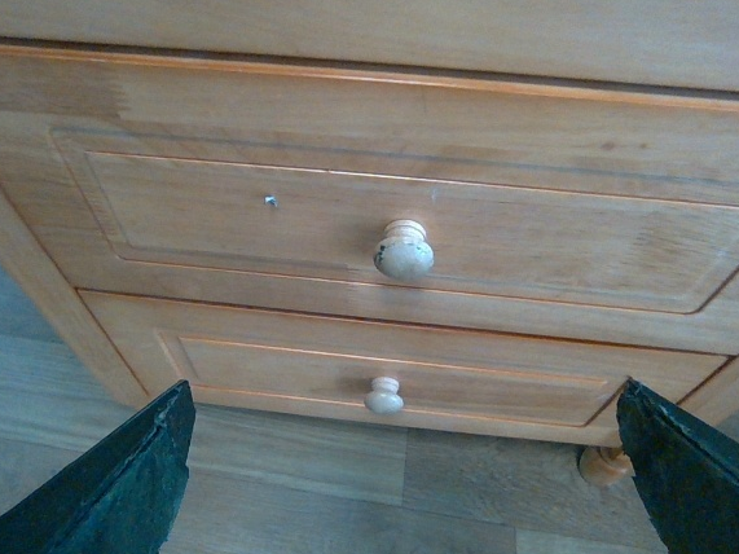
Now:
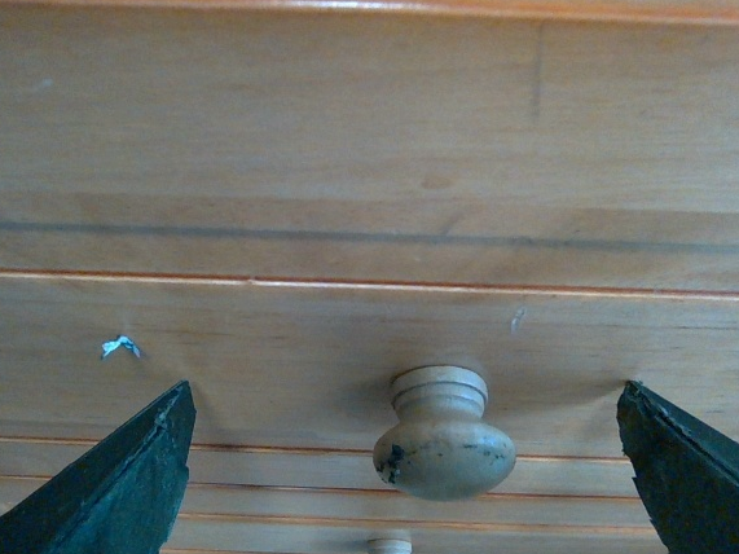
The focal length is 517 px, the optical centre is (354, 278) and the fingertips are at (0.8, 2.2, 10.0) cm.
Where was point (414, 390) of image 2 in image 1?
[392, 229]
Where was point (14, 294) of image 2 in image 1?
[234, 173]
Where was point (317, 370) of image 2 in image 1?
[352, 220]
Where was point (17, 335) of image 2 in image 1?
[225, 195]
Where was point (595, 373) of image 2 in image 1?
[473, 227]
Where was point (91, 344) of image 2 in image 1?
[256, 201]
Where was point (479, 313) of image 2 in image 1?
[418, 190]
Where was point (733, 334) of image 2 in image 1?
[523, 206]
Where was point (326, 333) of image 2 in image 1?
[356, 199]
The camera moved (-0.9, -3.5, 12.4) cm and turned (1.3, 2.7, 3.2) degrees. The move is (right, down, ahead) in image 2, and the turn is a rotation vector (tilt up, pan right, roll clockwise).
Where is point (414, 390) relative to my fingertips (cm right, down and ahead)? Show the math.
In image 1: (392, 229)
Lens distortion: small
Without the rotation = (392, 229) rotated by (-1.3, -2.7, -3.2) degrees = (365, 240)
Disparity in y = 240 - 390 = -150 px
Pixels from centre = 240 - 278 = -38 px
Depth = (focal length * move down - pixels from centre * move ahead) / disparity = (517 * (-3.5) - (-38) * 12.4) / (-150) = (-1809.5 - (-471.2)) / (-150) = -1338.3 / (-150) = 8.9 cm
Right of the camera = (x - centre x) * depth / focal length = (414 - 354) * 8.9 / 517 = 1.0 cm
Down from the camera = (y - centre y) * depth / focal length = (390 - 278) * 8.9 / 517 = 1.9 cm
Offset = (right, down, depth) - fingertips = (1.0, 1.9, 8.9) - (0.8, 2.2, 10.0) = (0.2, -0.3, -1.1) cm
Would closing now pinch that exact spot? yes
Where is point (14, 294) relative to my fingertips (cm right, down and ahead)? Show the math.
In image 1: (234, 173)
Lens distortion: small
Without the rotation = (234, 173) rotated by (-1.3, -2.7, -3.2) degrees = (203, 192)
Disparity in x = 203 - 14 = 189 px
Pixels from centre = 203 - 354 = -151 px
Depth = (focal length * move right - pixels from centre * move ahead) / disparity = (517 * (-0.9) - (-151) * 12.4) / 189 = (-465.3 - (-1872.4)) / 189 = 1407.1 / 189 = 7.4 cm
Right of the camera = (x - centre x) * depth / focal length = (14 - 354) * 7.4 / 517 = -4.9 cm
Down from the camera = (y - centre y) * depth / focal length = (294 - 278) * 7.4 / 517 = 0.2 cm
Offset = (right, down, depth) - fingertips = (-4.9, 0.2, 7.4) - (0.8, 2.2, 10.0) = (-5.7, -2.0, -2.6) cm
Would closing now pinch that exact spot? no
